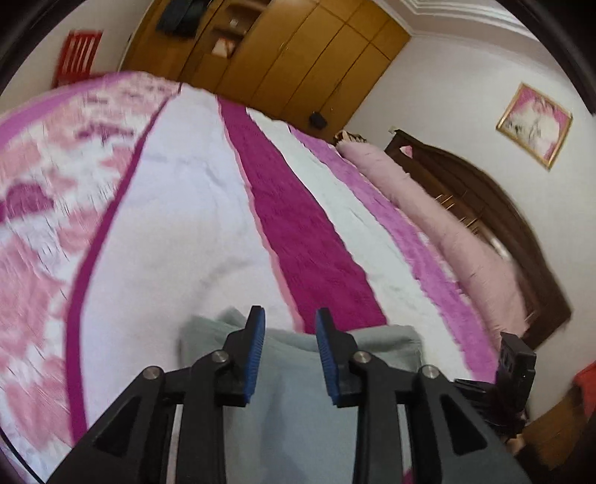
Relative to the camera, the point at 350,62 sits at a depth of 214.9 centimeters.
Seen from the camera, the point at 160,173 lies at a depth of 29.0 centimeters.
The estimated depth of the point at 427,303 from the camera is 51.7 centimeters.
